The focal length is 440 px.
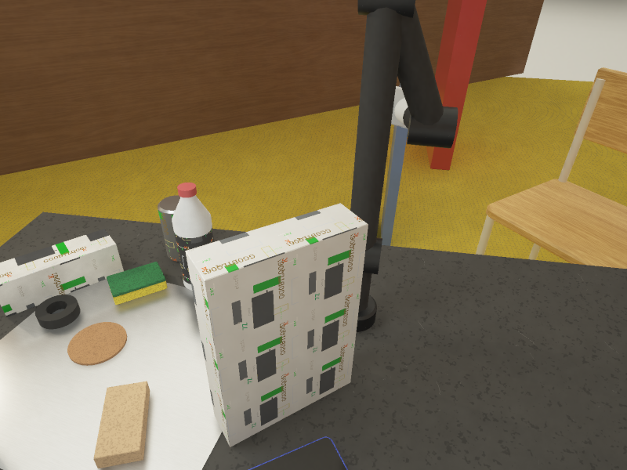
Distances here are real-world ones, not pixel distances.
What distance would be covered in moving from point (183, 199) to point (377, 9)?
1.385ft

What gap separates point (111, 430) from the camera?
56.3 centimetres

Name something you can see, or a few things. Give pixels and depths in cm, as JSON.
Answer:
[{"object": "box", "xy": [278, 316], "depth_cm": 49.3}, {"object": "coaster", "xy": [97, 343], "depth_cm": 70.4}, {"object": "sponge", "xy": [136, 283], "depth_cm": 79.5}]

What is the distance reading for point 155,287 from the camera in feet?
2.638

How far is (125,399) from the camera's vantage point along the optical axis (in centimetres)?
60.1

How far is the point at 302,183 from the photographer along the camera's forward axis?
98.55 inches

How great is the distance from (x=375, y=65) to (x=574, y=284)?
0.631 meters

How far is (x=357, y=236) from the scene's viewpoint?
498mm

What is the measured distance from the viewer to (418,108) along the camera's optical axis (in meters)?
0.583

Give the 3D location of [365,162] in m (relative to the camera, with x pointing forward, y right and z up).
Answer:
(0.586, 0.069, 0.097)

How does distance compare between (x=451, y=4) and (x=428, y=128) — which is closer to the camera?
(x=428, y=128)

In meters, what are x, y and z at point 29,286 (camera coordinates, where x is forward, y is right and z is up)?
(0.751, -0.485, -0.088)

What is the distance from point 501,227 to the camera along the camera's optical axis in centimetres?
217.4

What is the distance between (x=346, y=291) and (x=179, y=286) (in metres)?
0.412

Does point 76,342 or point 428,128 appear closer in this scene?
point 428,128

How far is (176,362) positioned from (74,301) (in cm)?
22.9

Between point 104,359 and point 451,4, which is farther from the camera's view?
point 451,4

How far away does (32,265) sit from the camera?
759mm
